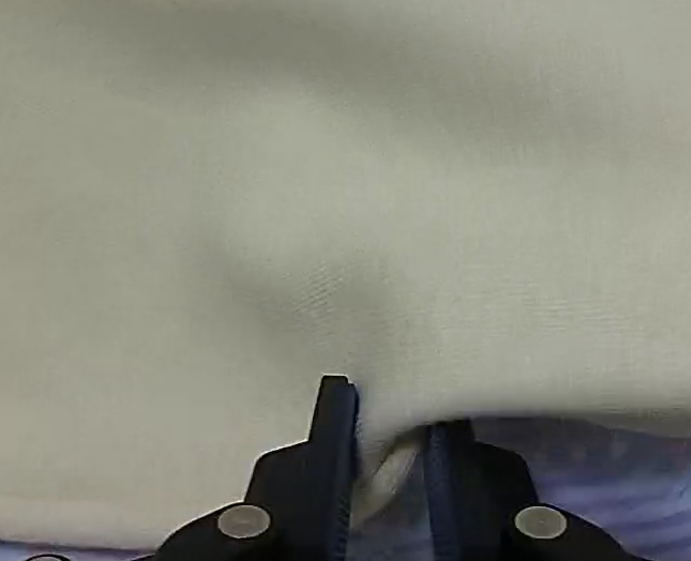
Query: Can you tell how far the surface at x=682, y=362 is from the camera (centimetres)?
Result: Approx. 10.5 cm.
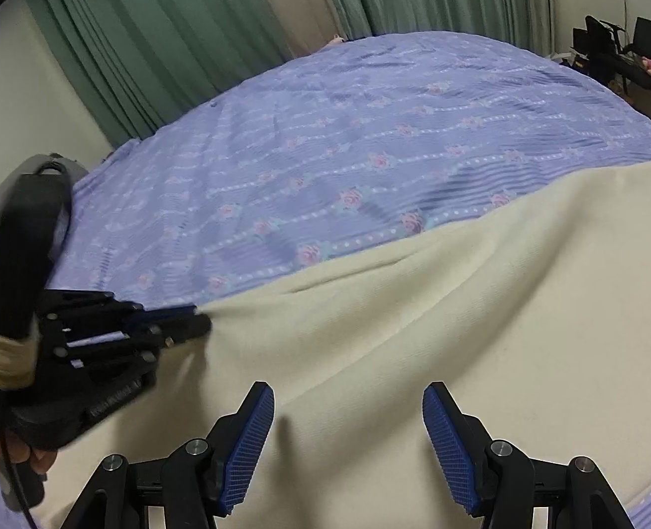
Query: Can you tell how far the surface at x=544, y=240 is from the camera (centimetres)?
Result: Approx. 17.0 cm.
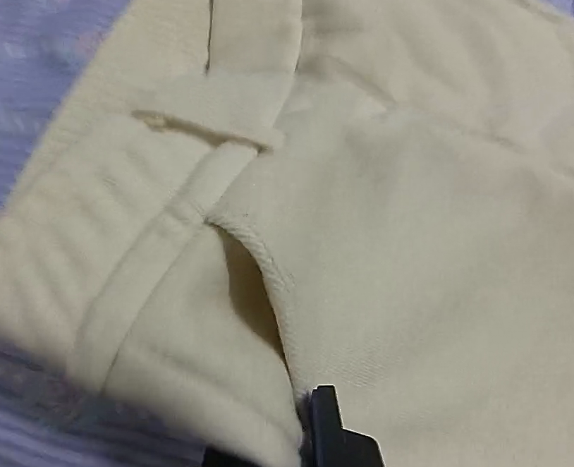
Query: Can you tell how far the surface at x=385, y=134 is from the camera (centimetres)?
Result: Approx. 18.0 cm.
